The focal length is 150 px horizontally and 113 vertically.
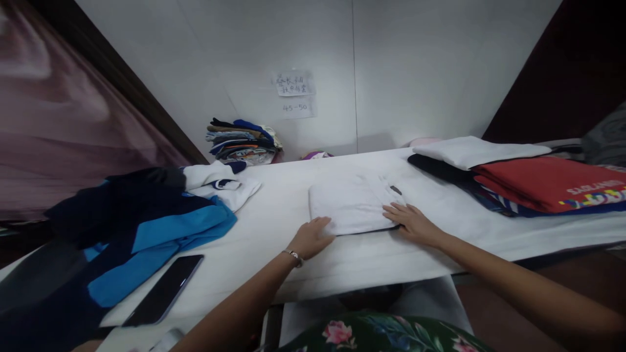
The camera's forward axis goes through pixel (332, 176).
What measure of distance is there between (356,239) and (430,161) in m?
0.64

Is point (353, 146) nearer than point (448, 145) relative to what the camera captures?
No

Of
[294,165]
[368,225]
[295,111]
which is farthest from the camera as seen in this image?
[295,111]

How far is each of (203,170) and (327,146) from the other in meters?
1.08

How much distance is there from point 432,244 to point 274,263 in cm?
34.7

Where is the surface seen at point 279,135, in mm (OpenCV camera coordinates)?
(-486, -506, 1399)

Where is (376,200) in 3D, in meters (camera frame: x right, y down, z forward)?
(0.143, 0.101, 0.490)

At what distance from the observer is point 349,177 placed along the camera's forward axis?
649 millimetres

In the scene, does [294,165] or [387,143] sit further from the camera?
[387,143]

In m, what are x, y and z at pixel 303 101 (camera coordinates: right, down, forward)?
(-0.239, -0.836, 1.276)

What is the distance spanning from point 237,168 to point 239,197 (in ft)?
1.24

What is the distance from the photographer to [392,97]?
1.38 m

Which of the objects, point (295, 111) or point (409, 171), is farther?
point (295, 111)

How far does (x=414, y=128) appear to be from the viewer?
162.1 centimetres

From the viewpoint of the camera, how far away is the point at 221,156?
3.843 ft

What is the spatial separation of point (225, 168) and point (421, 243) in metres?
0.81

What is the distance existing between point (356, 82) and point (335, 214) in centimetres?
142.8

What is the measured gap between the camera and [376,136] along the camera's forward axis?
1.64 m

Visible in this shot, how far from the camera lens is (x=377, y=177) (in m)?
0.63

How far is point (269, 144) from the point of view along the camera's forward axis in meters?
1.21

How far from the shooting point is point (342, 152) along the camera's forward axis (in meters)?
1.63

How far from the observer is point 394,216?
1.370ft

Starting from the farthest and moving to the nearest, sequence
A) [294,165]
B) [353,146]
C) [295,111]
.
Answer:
[353,146]
[295,111]
[294,165]
